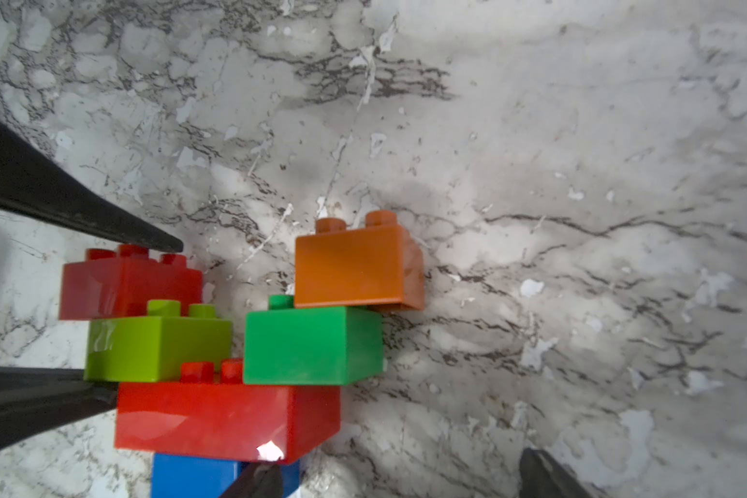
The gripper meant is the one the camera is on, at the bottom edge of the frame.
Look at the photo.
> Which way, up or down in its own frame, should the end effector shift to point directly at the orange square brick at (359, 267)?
up
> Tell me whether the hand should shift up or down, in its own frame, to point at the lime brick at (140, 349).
up
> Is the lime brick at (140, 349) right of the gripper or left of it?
left
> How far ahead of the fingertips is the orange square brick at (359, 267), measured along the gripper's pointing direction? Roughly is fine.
0.02 m
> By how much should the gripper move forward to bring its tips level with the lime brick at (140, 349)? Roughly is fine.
0.02 m
